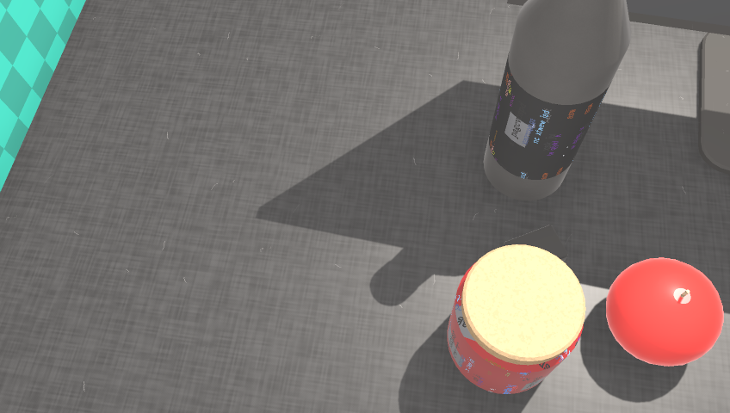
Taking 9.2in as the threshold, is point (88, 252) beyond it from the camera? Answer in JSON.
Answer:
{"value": true}
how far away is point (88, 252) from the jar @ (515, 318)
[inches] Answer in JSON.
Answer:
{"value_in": 15}
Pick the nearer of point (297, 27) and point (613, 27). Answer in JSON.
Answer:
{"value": "point (613, 27)"}
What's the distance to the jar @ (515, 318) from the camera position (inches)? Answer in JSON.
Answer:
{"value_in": 17}
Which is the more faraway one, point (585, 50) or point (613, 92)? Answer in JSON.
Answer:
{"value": "point (613, 92)"}
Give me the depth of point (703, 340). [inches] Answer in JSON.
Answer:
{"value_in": 18}
